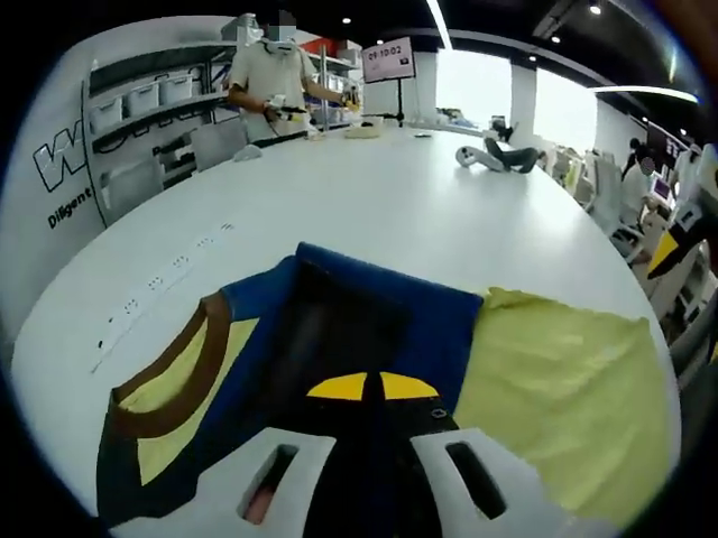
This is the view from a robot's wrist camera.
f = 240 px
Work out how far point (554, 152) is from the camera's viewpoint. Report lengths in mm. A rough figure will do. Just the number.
3243
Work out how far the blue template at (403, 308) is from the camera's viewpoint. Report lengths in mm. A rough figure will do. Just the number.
149
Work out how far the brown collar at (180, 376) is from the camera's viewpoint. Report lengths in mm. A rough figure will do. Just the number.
107
